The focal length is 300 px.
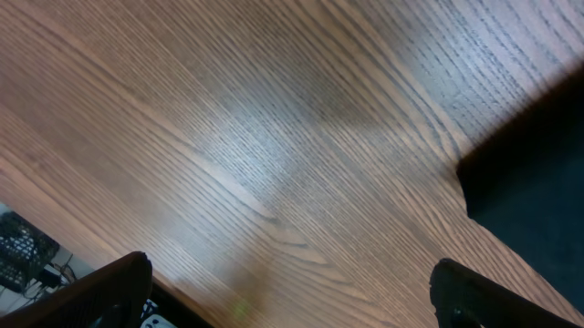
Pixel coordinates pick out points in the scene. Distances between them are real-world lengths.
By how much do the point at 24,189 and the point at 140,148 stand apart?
183 mm

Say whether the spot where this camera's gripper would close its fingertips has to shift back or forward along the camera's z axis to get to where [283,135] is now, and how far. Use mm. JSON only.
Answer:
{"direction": "forward", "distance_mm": 136}

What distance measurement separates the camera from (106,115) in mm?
258

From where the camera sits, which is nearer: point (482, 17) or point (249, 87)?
point (482, 17)

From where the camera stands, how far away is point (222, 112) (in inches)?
9.17

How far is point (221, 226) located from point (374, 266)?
0.15 m

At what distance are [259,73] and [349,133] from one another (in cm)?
7.9

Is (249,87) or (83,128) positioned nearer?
(249,87)

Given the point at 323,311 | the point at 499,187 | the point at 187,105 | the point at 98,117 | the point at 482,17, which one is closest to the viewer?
the point at 482,17

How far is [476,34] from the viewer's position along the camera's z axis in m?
0.17

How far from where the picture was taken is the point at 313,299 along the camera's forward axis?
314mm

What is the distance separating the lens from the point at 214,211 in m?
0.28

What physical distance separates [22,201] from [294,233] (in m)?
0.33

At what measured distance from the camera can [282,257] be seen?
294 mm

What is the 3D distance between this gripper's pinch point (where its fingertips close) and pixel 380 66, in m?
0.15

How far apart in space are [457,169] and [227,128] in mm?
177

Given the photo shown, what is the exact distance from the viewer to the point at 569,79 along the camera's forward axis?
173 millimetres

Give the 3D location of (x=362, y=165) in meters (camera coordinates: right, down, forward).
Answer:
(0.053, 0.001, 0.228)

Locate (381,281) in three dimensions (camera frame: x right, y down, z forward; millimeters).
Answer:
(84, 111, 281)

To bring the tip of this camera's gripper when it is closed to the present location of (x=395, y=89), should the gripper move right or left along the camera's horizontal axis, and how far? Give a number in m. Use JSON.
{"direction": "right", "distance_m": 0.069}

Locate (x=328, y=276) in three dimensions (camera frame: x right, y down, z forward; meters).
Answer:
(0.035, 0.111, 0.294)

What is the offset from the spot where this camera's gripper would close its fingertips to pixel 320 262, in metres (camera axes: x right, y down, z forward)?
(0.028, 0.062, 0.192)

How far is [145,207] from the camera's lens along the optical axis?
30.3cm

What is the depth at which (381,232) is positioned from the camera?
10.02 inches

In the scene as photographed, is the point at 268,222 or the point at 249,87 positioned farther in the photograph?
the point at 268,222

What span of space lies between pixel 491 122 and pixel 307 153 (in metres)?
0.13

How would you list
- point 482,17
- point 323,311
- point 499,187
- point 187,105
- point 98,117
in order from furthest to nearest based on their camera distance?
point 323,311 → point 98,117 → point 187,105 → point 499,187 → point 482,17
